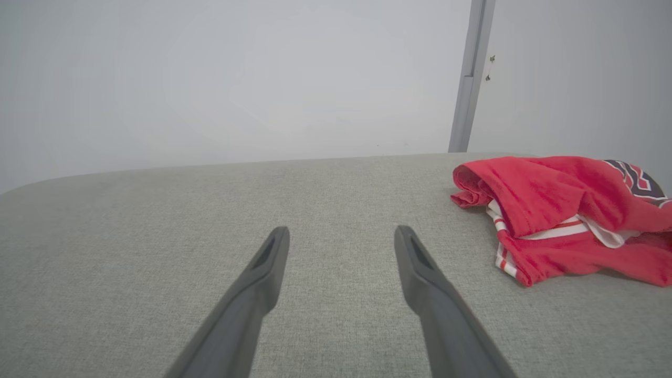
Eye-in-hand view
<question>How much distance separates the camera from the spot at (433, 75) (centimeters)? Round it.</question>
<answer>54cm</answer>
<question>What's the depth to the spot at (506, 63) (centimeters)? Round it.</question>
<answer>58cm</answer>
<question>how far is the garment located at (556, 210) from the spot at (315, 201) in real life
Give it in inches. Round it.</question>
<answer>9in</answer>
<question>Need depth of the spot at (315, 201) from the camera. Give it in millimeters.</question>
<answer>318mm</answer>
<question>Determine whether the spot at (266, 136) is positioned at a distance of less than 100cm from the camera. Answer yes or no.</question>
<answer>Yes</answer>
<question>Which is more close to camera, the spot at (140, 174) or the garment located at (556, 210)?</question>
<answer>The garment located at (556, 210)</answer>
